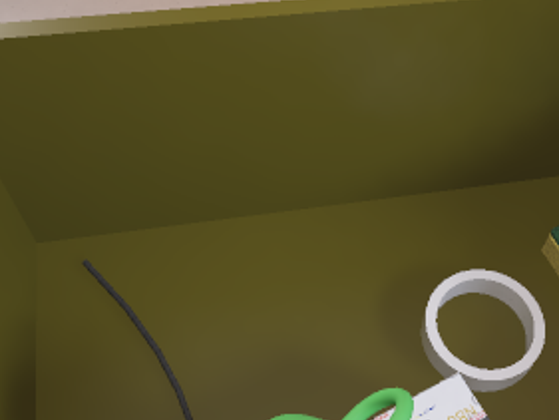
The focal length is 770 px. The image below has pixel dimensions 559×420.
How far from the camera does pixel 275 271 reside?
622 millimetres

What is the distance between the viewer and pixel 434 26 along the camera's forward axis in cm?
49.5

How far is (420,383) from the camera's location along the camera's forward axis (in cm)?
56.7

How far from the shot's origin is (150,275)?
622mm

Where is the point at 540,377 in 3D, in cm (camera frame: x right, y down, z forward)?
(20.0, 12.8, 56.6)

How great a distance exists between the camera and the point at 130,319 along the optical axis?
1.974 feet

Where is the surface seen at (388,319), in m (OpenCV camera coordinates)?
(0.086, 0.086, 0.596)

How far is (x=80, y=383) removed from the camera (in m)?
0.575

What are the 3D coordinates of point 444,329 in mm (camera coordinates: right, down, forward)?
(130, 94, 590)

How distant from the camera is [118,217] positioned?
2.056 feet

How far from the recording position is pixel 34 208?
23.64 inches

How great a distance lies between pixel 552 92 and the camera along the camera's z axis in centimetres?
56.7
